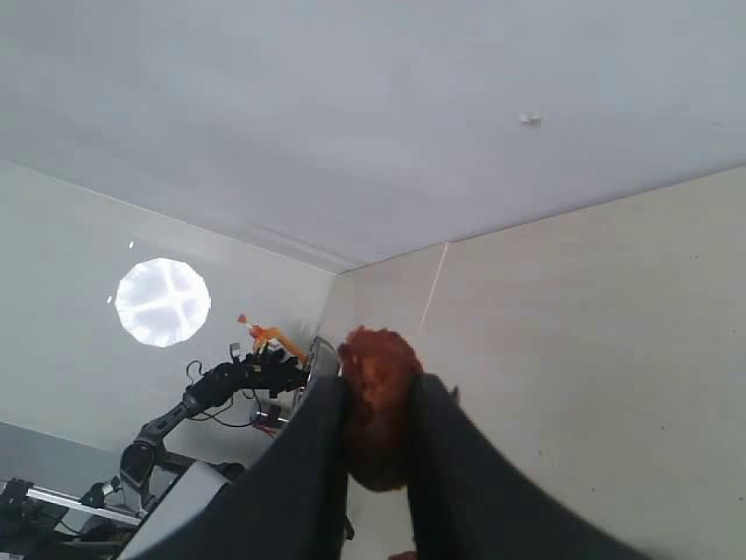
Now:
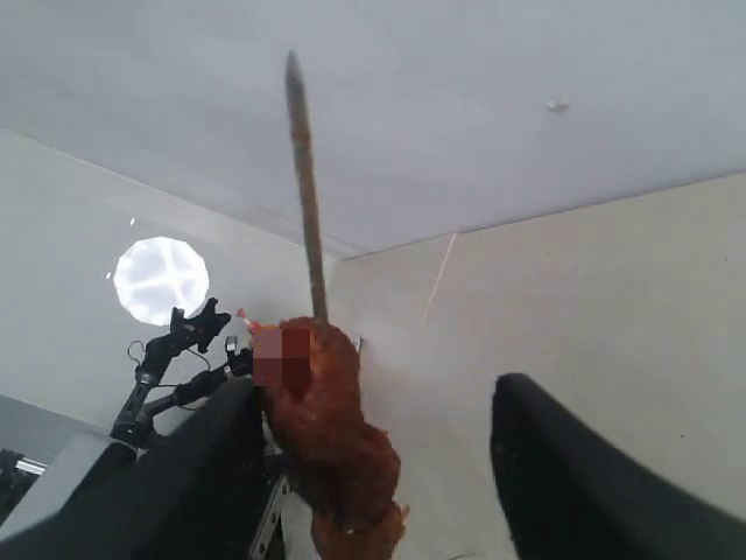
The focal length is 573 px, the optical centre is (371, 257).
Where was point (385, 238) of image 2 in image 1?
[380, 250]
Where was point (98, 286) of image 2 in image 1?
[100, 311]
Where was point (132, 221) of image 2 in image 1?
[130, 244]
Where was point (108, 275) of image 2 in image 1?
[110, 299]
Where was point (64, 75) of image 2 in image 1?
[59, 107]
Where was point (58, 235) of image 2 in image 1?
[59, 262]
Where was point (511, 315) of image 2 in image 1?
[502, 320]
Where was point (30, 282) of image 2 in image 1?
[33, 310]
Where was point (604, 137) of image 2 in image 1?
[577, 147]
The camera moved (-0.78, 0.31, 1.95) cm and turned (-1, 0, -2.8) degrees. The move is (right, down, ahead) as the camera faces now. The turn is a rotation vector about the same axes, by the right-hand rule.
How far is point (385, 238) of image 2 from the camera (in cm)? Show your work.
Match in image 1: (380, 250)
Lens distortion: small
Corrected for the turn = (380, 250) rotated by (1, 0, 2.8) degrees = (381, 240)
Shift in x = 381 − 385 = -4 px, too small to triangulate
Depth by eye ≈ 123.6 cm
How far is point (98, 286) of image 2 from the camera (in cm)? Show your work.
Match in image 1: (100, 311)
Lens distortion: small
Corrected for the turn = (100, 311) rotated by (1, 0, 2.8) degrees = (98, 288)
Shift in y = 288 − 286 = 2 px, too small to triangulate
Depth by eye ≈ 179.5 cm
